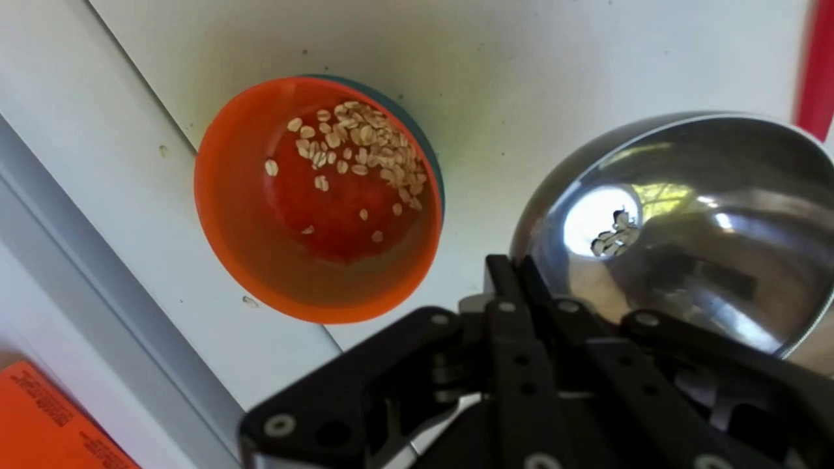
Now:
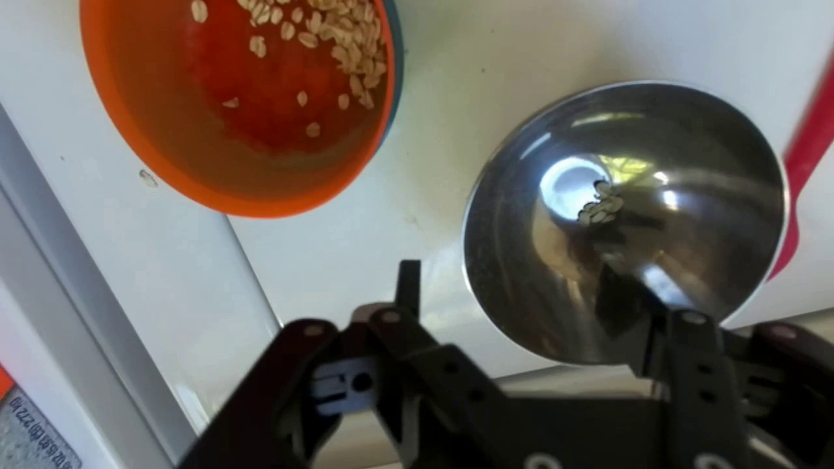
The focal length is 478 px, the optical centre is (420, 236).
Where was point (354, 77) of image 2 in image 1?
[401, 189]
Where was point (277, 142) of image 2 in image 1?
[350, 252]
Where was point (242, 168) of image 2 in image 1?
[329, 281]
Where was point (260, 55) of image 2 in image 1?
[325, 189]
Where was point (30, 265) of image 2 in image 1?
[164, 391]
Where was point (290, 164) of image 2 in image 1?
[364, 268]
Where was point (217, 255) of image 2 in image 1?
[316, 351]
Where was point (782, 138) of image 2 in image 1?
hidden
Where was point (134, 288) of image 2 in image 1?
[253, 394]
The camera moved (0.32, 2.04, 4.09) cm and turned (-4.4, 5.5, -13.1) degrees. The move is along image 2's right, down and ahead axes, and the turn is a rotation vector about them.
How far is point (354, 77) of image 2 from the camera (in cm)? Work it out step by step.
Same point in image 1: (401, 189)
Lens distortion: small
With the camera's turn undone = (401, 189) rotated by (4.4, -5.5, 13.1) degrees = (370, 143)
Shift in y = 143 - 77 = 66 px
Pixels from centre = 143 - 236 = -93 px
Depth = (focal length × move down - pixels from centre × move ahead) / shift = (478 × 2.04 - (-93) × 4.09) / 66 = (975.12 - (-380.37)) / 66 = 1355.49 / 66 = 20.5 cm
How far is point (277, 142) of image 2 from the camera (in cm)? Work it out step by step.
Same point in image 1: (350, 252)
Lens distortion: small
With the camera's turn undone = (350, 252) rotated by (4.4, -5.5, 13.1) degrees = (305, 194)
Shift in y = 194 - 142 = 52 px
Pixels from centre = 194 - 236 = -42 px
Depth = (focal length × move down - pixels from centre × move ahead) / shift = (478 × 2.04 - (-42) × 4.09) / 52 = (975.12 - (-171.78)) / 52 = 1146.9 / 52 = 22.1 cm
